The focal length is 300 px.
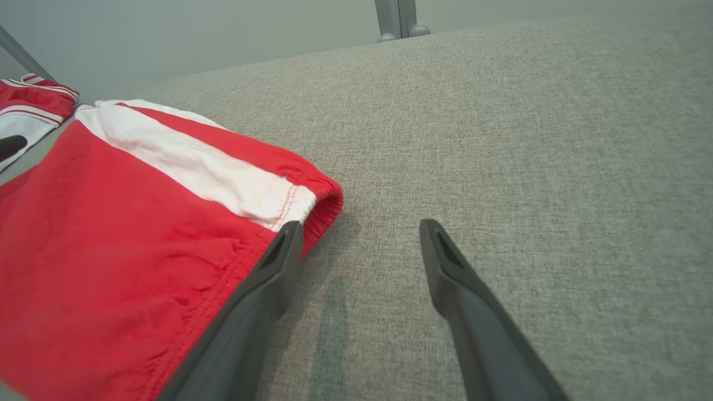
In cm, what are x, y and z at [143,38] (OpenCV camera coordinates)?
(-42.1, -32.1, 56.8)

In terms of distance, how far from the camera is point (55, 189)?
184 mm

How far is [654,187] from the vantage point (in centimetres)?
11.7

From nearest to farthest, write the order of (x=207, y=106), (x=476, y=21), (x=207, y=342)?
(x=207, y=342)
(x=207, y=106)
(x=476, y=21)

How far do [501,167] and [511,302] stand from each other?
0.063 m

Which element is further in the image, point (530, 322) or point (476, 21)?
point (476, 21)

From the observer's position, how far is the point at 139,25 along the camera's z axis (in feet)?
1.797

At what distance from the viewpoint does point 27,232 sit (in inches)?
6.70

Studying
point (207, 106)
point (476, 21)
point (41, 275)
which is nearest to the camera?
point (41, 275)

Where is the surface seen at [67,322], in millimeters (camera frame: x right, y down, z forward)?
(-136, 57, 131)

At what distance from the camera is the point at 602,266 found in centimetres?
10.4

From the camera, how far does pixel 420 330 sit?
0.103 m

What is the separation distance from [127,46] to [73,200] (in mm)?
588

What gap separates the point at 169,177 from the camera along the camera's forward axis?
0.168 m

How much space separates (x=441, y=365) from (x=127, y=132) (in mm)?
222

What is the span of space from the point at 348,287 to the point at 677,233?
122 mm

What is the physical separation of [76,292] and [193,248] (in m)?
0.067

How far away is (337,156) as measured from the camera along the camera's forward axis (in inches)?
6.46

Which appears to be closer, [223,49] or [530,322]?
[530,322]

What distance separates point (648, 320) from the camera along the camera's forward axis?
9.1cm

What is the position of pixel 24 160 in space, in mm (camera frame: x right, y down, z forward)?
(-334, -40, 278)

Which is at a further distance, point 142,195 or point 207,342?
point 142,195

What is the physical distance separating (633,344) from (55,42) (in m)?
0.962
